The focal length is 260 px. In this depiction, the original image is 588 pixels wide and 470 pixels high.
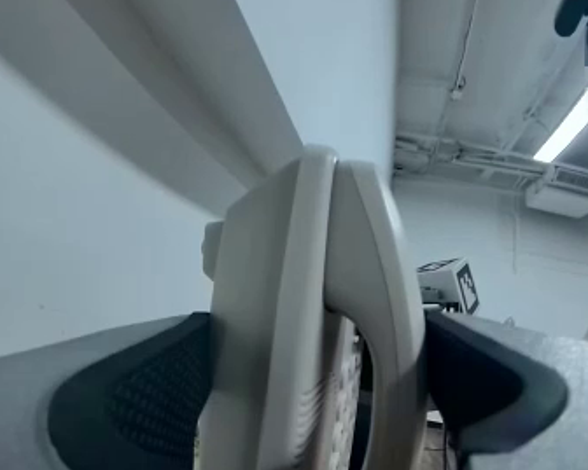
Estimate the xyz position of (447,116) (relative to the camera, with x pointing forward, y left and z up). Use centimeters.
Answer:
(225.0, -157.2, 120.1)

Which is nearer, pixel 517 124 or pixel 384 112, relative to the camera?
pixel 384 112

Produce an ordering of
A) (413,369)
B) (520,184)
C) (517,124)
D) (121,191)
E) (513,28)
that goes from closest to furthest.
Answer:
(413,369)
(121,191)
(513,28)
(517,124)
(520,184)

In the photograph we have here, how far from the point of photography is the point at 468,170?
3014mm

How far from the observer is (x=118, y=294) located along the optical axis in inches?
14.95

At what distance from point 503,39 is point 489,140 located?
1.288 meters

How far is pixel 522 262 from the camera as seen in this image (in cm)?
277.3

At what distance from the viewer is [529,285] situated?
2.674 meters

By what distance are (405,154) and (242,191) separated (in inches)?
121.66

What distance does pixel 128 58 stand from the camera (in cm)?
27.8

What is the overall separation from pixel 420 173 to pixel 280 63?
3.676m

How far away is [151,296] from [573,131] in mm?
2779

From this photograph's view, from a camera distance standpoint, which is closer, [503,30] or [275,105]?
[275,105]

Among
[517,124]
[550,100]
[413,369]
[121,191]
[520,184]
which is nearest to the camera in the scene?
[413,369]

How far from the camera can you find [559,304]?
247.6cm

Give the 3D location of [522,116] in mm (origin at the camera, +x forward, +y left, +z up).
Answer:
(1814, -2200, 1087)

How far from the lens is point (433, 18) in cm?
136.6

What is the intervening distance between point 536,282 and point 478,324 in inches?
160.41

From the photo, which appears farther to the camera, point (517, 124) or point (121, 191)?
point (517, 124)

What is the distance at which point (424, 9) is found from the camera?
133.2 cm

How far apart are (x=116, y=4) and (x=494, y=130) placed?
311.6 centimetres

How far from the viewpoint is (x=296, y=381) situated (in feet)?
0.226

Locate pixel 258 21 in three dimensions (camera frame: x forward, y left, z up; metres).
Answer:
(0.245, 0.049, 0.242)
